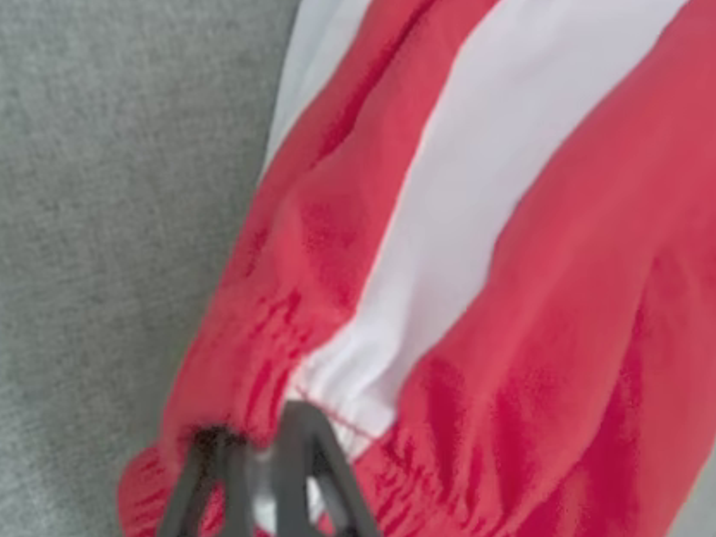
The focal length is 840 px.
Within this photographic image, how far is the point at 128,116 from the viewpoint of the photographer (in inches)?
5.77

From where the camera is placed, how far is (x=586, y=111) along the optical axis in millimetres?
197

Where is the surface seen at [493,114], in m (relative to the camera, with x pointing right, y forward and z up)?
(0.027, 0.183, 0.032)

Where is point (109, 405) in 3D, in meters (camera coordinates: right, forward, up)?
(-0.045, 0.146, -0.024)

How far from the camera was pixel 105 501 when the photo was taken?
0.15 m

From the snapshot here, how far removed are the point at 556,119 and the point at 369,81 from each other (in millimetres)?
47

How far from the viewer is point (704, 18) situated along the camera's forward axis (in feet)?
0.71

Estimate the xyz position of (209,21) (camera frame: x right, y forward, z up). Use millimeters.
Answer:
(-28, 158, 45)

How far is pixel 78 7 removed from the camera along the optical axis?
14.0 centimetres

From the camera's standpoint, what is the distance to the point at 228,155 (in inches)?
6.38

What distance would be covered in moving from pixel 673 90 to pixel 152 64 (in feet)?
0.40

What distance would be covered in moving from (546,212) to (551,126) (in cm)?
2.1

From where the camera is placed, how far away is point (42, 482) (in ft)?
0.45

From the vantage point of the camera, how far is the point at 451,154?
17.5cm

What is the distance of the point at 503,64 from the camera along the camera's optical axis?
186mm
